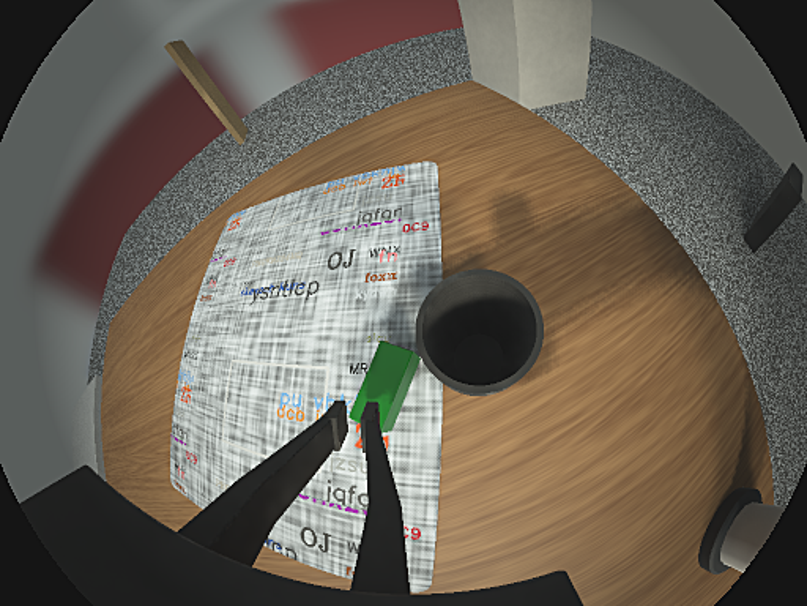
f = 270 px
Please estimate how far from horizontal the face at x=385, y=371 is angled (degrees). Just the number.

0

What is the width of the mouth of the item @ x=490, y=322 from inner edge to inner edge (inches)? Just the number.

2.2

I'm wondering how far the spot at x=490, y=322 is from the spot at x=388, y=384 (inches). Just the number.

3.2

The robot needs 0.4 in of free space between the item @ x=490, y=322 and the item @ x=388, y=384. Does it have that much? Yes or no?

Yes.

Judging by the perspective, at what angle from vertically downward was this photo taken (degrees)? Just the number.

28

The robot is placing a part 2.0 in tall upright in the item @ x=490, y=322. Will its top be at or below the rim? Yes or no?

Yes.

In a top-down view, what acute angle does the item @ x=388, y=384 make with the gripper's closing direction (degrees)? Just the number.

68

